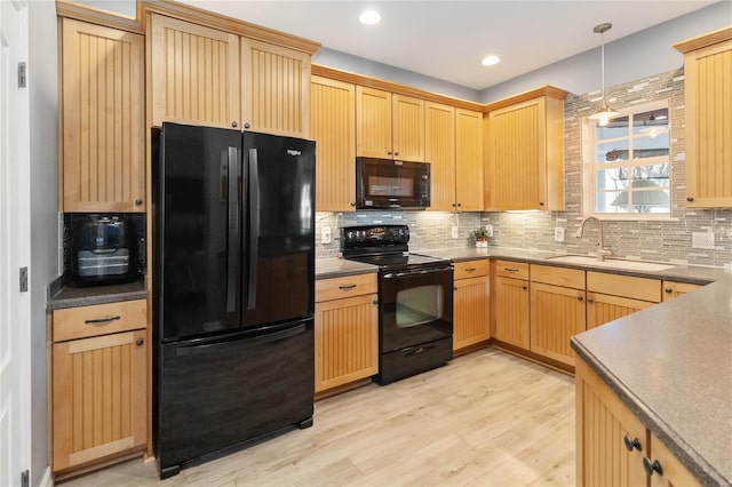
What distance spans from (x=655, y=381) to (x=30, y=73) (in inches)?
96.2

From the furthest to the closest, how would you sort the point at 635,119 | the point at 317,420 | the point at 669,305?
1. the point at 635,119
2. the point at 317,420
3. the point at 669,305

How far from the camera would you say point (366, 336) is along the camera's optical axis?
2832 millimetres

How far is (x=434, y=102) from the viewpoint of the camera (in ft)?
11.9

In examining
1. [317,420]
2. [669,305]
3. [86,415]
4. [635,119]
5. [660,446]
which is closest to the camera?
[660,446]

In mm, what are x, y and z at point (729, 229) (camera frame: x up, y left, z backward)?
(100, -2528, -2639)

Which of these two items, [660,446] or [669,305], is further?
[669,305]

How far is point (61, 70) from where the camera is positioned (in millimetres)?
2072

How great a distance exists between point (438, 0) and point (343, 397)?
9.43 ft

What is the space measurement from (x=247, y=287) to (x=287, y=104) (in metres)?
1.21

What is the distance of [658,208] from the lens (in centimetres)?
308

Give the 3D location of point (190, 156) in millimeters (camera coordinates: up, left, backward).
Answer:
(446, 894, -1931)

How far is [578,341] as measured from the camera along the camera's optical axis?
3.84ft

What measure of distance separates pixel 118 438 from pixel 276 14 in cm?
287

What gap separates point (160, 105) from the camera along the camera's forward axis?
2.04 meters

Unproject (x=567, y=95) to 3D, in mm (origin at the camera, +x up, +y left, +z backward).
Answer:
(1384, -1886, -3541)

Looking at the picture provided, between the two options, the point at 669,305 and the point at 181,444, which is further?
the point at 181,444

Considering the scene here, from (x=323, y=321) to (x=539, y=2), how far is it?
265cm

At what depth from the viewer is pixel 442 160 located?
371 cm

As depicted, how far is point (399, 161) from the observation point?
3.33 meters

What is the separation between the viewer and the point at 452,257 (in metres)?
3.40

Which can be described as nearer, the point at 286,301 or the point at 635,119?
the point at 286,301

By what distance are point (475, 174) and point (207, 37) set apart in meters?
2.79
